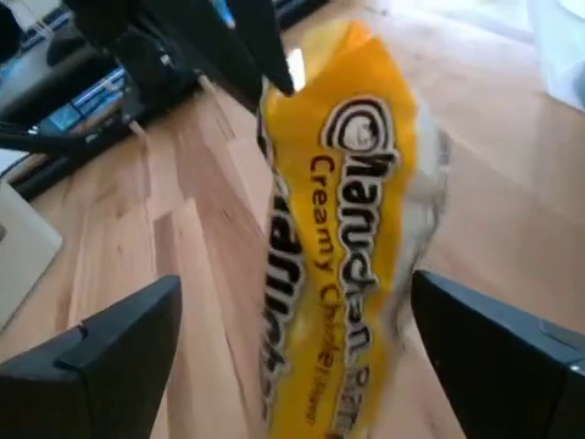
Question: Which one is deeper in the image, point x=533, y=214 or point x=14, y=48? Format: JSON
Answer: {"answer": "point x=533, y=214"}

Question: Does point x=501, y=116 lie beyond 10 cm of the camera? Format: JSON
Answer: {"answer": true}

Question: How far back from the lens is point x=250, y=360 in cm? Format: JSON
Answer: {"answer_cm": 21.0}

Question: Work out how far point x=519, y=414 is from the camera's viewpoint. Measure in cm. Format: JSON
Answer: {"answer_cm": 6.9}

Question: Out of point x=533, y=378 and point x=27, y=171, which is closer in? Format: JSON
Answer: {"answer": "point x=533, y=378"}

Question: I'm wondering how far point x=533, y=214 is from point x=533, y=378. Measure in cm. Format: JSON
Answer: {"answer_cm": 15.5}

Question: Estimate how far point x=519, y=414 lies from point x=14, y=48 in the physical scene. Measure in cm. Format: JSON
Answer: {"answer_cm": 18.3}

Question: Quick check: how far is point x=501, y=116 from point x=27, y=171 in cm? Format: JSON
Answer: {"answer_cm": 58.7}

